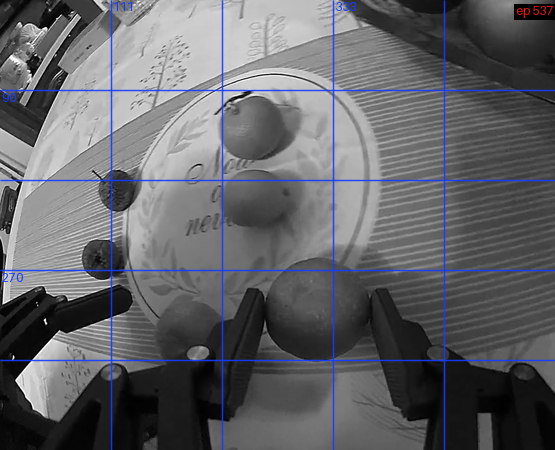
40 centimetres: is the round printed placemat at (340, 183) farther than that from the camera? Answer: No.
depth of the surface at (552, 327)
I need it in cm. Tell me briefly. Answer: It's roughly 9.0 centimetres from the lens.
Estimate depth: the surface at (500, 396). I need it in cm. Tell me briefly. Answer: I'd say 5.5 centimetres.
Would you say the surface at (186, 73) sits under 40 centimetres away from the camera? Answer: Yes.
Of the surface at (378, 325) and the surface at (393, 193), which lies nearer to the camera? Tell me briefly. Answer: Looks like the surface at (378, 325).
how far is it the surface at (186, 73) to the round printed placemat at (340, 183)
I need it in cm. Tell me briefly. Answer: Around 20.9 centimetres, point to point.
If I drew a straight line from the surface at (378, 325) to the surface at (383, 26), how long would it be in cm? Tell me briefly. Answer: They're about 11.6 centimetres apart.
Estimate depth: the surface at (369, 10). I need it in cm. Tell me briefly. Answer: The surface at (369, 10) sits about 9.9 centimetres away.
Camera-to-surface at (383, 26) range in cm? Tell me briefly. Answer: Around 9.6 centimetres.
